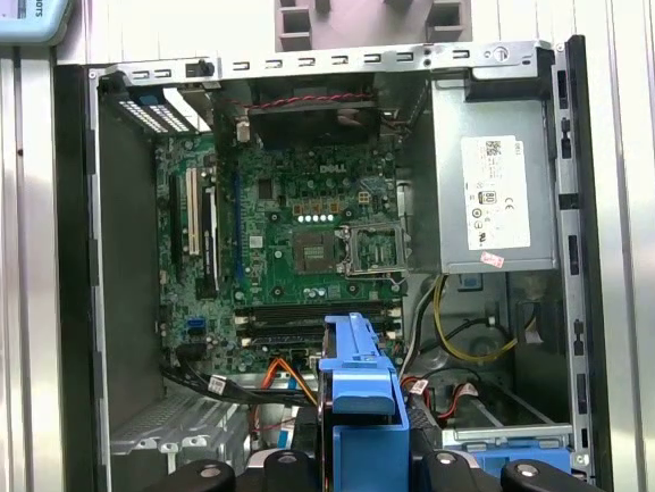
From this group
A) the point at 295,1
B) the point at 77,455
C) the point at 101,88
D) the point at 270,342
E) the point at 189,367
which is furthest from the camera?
the point at 295,1

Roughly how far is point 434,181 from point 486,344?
0.702 ft

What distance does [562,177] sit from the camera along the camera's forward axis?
301mm

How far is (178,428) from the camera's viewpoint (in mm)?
341

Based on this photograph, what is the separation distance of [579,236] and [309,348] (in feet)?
0.848

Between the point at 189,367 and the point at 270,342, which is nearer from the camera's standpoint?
the point at 189,367

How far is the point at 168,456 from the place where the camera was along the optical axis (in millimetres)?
309

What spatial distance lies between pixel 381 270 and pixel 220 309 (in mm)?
166

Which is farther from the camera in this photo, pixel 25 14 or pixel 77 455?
pixel 25 14

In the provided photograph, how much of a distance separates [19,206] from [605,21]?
2.155 feet

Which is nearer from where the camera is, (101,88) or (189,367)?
(101,88)

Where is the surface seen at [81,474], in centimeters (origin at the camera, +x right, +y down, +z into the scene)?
(-16.3, 15.1, 29.2)

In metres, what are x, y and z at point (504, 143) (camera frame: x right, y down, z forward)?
(0.123, -0.071, 0.312)

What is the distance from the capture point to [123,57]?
487 mm

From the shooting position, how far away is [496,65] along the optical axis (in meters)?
0.303

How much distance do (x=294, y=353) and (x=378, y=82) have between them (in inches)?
10.26

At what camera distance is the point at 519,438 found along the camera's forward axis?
0.298m

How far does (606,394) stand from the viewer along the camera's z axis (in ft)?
0.943

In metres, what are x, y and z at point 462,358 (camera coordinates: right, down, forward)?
(0.123, 0.102, 0.405)

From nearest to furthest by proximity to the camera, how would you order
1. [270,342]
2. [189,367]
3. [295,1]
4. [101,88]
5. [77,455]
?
1. [77,455]
2. [101,88]
3. [189,367]
4. [270,342]
5. [295,1]

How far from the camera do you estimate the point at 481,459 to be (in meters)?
0.288

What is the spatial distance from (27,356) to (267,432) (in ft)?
0.924

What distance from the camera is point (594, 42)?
18.64 inches
